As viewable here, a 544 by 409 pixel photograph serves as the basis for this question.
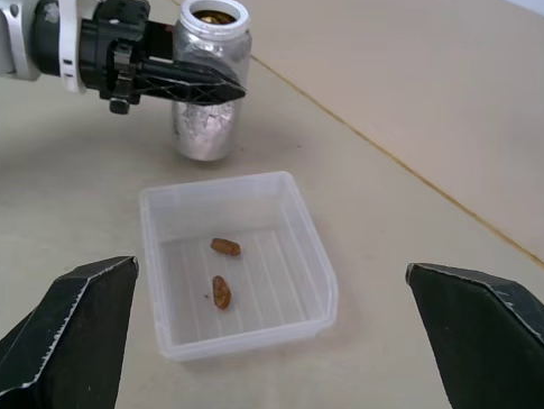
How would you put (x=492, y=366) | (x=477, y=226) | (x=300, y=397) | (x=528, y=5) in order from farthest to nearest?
(x=528, y=5) → (x=477, y=226) → (x=300, y=397) → (x=492, y=366)

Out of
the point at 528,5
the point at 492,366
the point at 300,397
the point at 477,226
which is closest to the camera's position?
the point at 492,366

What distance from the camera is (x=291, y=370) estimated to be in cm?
25.0

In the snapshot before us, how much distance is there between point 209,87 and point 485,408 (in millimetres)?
256

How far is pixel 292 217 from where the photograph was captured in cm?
30.5

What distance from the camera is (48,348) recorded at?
5.9 cm

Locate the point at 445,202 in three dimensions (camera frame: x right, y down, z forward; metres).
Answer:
(0.135, -0.001, 0.356)

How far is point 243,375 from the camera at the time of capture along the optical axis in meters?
0.244

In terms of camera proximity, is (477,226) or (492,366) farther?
(477,226)

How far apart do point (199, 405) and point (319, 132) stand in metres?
0.253

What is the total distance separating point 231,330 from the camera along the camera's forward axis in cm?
25.6

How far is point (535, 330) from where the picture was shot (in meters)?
0.067

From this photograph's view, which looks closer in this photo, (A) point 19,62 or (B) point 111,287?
(B) point 111,287

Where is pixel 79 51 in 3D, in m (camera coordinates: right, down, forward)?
(-0.119, -0.094, 0.268)

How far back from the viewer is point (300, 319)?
26.6 centimetres

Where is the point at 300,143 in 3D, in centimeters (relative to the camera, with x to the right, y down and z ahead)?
(2.3, -5.2, 38.4)

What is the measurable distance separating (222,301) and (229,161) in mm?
135

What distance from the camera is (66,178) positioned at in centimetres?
32.7

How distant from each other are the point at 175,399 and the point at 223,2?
0.257m

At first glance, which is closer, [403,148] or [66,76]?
[66,76]

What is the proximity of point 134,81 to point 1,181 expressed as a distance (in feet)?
0.442

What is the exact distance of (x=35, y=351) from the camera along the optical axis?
0.191 feet

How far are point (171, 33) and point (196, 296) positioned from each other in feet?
0.586
